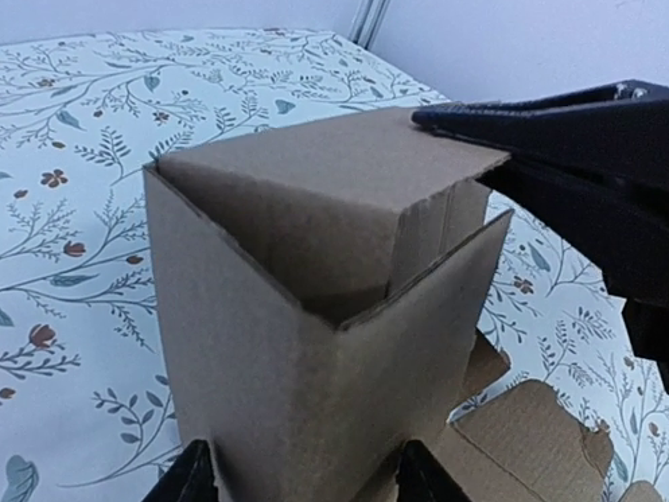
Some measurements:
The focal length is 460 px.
Q: In this picture, how far from the camera is the spot at pixel (465, 427)?
A: 201 millimeters.
Q: Camera-to-spot at pixel (405, 224) range?
A: 65 millimeters.
Q: The spot at pixel (286, 170) further away than the spot at pixel (636, 498)? Reply YES or NO.
A: NO.
